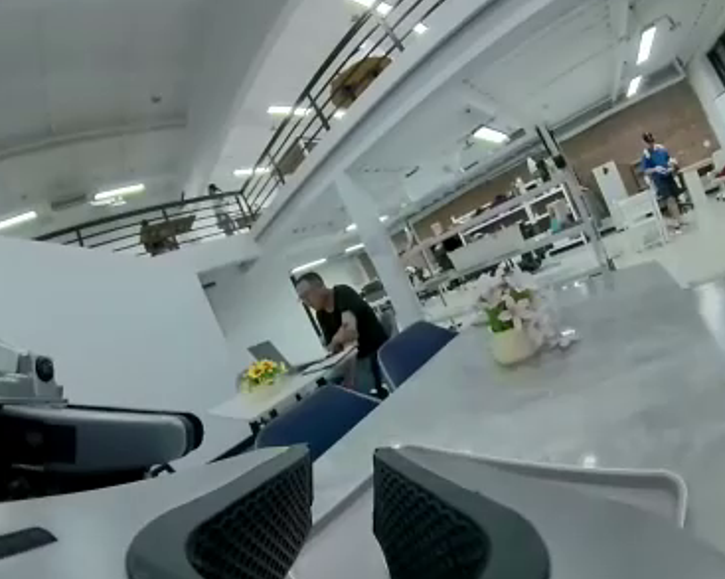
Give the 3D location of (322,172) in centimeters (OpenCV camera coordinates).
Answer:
(-48.6, -148.4, 364.6)

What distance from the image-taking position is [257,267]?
213.23 inches

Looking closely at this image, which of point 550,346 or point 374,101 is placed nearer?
point 550,346

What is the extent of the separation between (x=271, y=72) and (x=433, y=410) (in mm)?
5317

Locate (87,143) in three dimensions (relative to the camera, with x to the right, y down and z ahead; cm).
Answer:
(-429.1, -241.3, 339.5)

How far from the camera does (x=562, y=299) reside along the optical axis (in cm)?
84.6

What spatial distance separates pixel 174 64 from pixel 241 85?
1070 millimetres

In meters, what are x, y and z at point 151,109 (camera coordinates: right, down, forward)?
(-3.344, -2.975, 3.772)

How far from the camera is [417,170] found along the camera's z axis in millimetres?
2879

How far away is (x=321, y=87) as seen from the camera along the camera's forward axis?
3473 mm

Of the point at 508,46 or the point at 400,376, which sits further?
the point at 508,46

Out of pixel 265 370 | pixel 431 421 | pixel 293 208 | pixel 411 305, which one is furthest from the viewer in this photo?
pixel 293 208

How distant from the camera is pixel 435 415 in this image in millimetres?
559

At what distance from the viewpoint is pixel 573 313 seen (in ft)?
2.318

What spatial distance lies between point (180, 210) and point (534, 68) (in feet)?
18.749

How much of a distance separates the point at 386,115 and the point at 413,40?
0.775 metres

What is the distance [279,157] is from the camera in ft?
14.611

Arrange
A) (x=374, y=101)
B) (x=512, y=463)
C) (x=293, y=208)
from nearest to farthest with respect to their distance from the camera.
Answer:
(x=512, y=463) < (x=374, y=101) < (x=293, y=208)

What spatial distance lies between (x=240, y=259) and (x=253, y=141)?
7.717 ft

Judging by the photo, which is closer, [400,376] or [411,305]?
[400,376]

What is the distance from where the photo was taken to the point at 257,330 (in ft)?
16.797

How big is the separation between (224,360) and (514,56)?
178.36 inches

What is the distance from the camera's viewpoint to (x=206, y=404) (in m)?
2.458
